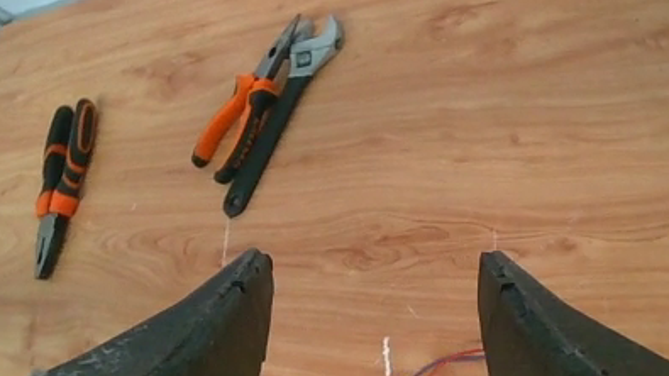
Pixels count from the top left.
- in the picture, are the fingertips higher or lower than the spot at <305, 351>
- Higher
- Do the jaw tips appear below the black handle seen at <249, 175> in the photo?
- Yes
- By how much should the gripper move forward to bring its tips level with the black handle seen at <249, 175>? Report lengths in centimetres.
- 27.6 centimetres
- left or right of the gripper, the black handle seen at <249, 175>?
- Left
